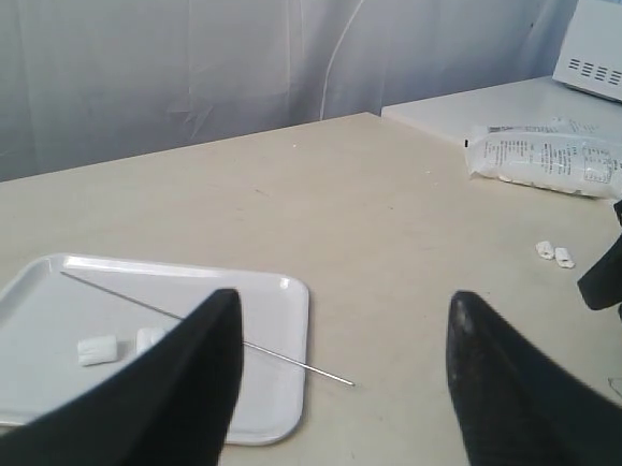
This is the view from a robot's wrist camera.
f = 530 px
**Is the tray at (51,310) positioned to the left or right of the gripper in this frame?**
left

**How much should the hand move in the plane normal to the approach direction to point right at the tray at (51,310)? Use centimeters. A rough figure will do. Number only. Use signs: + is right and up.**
-25, -19

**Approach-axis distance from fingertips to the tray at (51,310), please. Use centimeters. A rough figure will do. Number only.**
28

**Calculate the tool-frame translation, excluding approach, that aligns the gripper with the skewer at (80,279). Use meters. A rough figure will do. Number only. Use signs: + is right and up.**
-0.24, -0.18

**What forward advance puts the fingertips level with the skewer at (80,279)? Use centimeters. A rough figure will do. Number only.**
33

